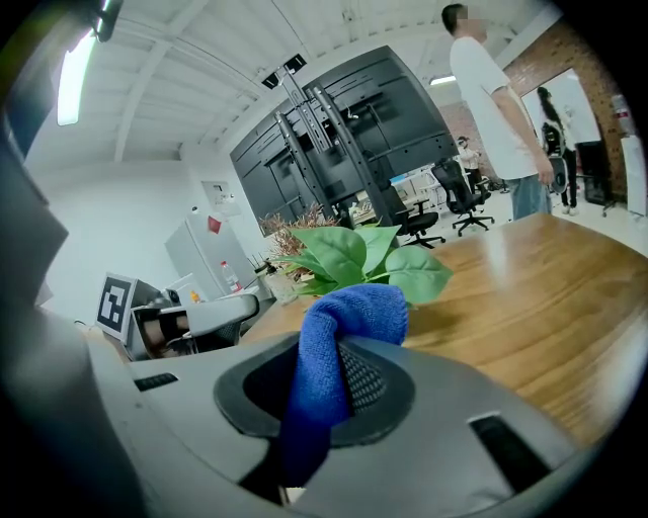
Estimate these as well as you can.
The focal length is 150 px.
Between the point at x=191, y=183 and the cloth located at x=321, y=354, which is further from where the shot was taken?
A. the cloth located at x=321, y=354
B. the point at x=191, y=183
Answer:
B
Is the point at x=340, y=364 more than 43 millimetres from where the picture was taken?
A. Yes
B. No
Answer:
A
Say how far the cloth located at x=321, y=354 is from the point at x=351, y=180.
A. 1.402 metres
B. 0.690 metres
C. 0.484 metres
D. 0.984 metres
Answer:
B
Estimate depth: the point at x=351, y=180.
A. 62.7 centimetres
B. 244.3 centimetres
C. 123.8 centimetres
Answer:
A
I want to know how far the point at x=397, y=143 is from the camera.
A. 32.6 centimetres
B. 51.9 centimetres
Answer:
B
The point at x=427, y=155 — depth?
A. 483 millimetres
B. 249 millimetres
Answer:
A
